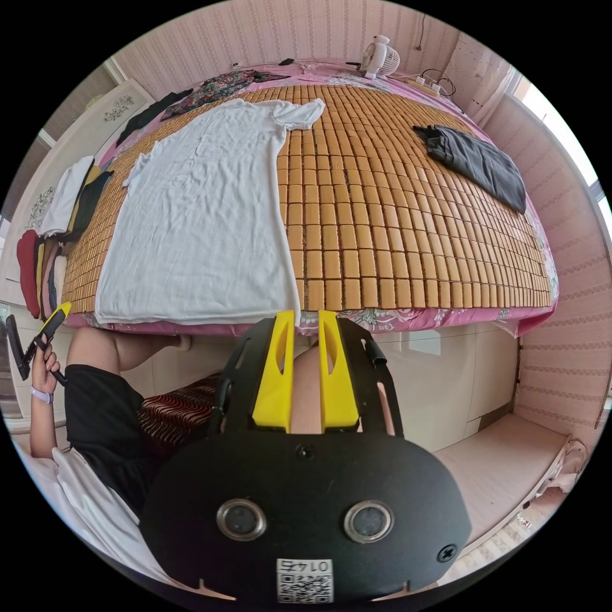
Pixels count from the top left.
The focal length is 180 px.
- distance camera to the spot at pixel (213, 195): 256mm.
- distance camera to the spot at pixel (354, 284): 229mm.
- distance camera to the spot at pixel (187, 264): 244mm.
- distance camera to the spot at pixel (299, 174): 253mm.
